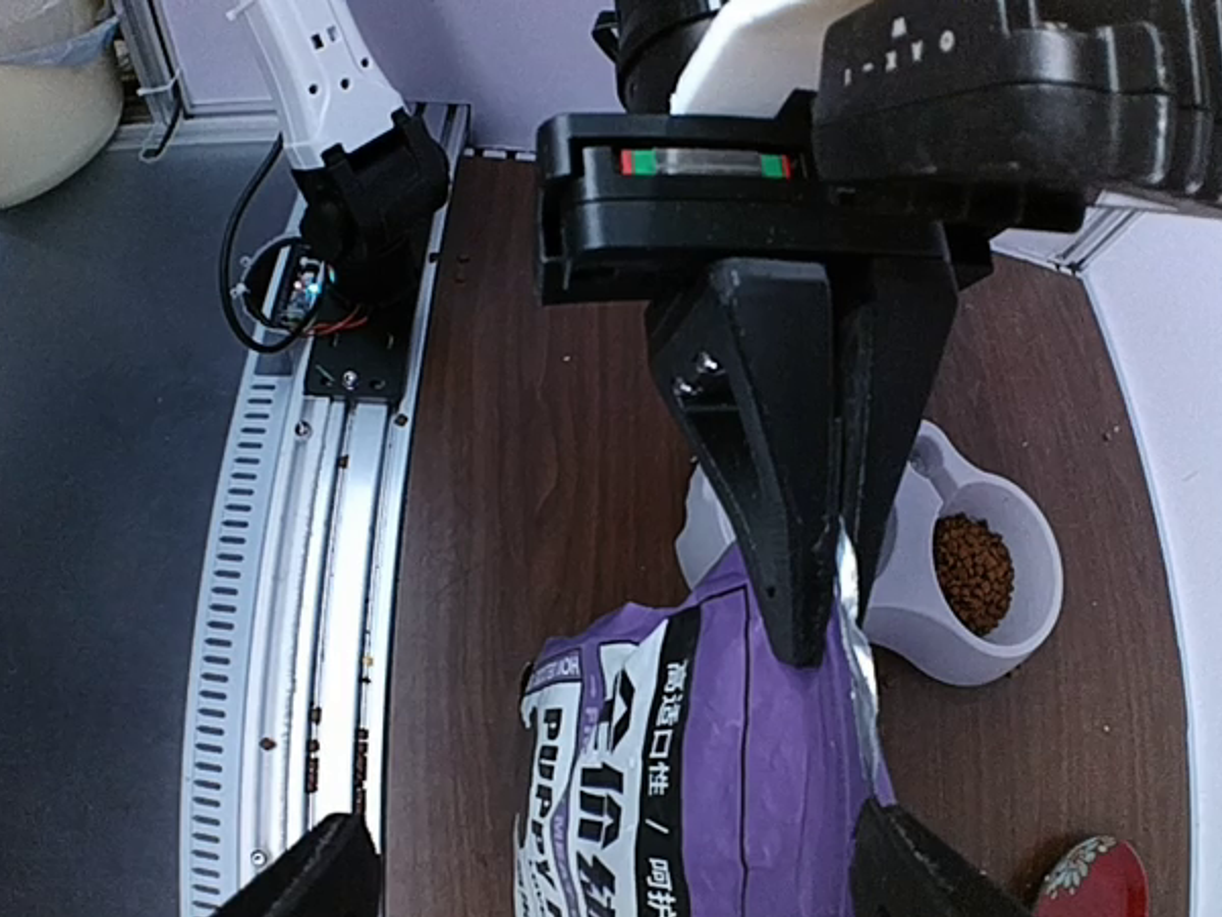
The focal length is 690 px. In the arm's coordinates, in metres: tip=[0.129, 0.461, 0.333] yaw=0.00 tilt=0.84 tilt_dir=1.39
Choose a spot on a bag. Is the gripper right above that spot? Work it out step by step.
Bag: pixel (701, 779)
Going straight down, the gripper lands at: (510, 790)
Error right in the picture ≈ 0.032 m
Error up in the picture ≈ 0.010 m
Picture right, in the arm's axes = (cos(yaw), sin(yaw)) = (cos(0.00), sin(0.00)) = (1.000, 0.000)
Picture up, in the arm's axes = (-sin(yaw), cos(yaw)) = (0.000, 1.000)
Move = error right · picture right + error up · picture up = 0.032 · (1.000, 0.000) + 0.010 · (0.000, 1.000) = (0.032, 0.010) m
Goal = tip + move = (0.129, 0.461) + (0.032, 0.010) = (0.161, 0.471) m
Length of the move = √(0.032² + 0.010²) = 0.034 m
Lined up (within 0.02 m)? 0.034 ≥ 0.02, so no
